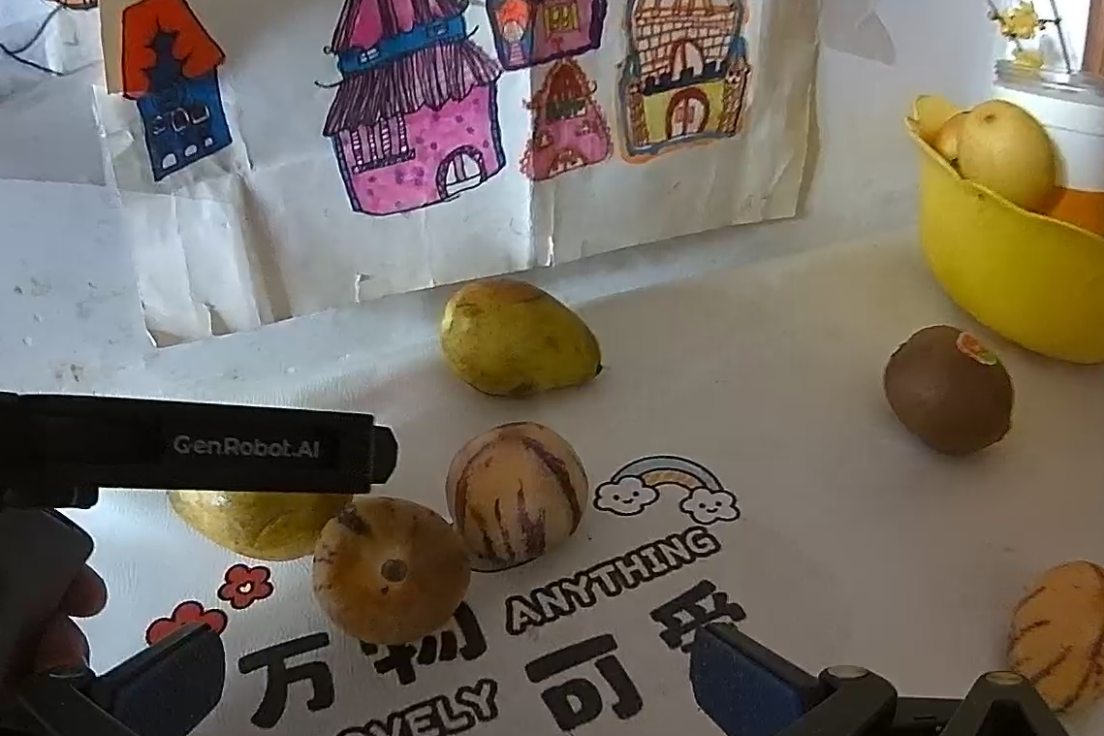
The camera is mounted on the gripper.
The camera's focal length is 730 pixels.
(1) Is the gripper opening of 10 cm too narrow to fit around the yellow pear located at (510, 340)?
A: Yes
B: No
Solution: B
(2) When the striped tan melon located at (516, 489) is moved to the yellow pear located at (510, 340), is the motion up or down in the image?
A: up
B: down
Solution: A
